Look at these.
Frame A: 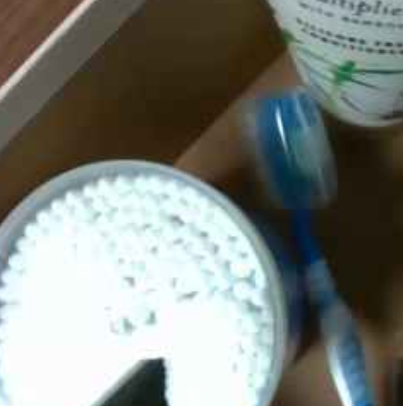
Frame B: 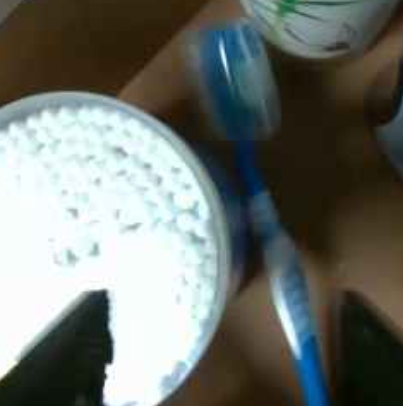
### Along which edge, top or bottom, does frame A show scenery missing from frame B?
Top.

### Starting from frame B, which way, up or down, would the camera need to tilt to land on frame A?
Up.

